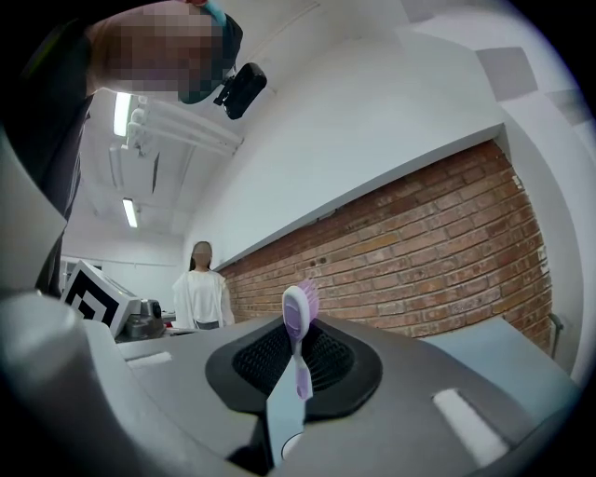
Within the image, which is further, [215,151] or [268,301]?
[215,151]

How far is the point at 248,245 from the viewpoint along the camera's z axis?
1001 mm

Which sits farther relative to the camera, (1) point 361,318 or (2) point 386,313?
(1) point 361,318

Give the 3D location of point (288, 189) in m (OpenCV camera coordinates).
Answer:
(-0.057, -0.293, 0.783)

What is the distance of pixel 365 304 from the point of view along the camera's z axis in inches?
22.10

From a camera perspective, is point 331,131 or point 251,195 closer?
point 331,131

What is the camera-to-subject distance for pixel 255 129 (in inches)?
48.52

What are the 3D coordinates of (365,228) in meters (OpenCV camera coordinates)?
(0.310, -0.053, 0.609)

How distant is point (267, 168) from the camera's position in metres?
0.953

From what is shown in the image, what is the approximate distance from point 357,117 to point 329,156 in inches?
9.81

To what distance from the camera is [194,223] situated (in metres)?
2.635

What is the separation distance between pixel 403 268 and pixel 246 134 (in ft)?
6.374

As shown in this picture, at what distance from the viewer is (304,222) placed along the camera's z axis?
2.482ft

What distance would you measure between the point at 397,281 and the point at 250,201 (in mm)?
1077

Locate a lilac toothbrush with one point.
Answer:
(299, 347)

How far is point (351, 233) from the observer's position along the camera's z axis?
651 millimetres

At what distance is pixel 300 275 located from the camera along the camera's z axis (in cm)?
82.6

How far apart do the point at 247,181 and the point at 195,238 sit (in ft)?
6.788
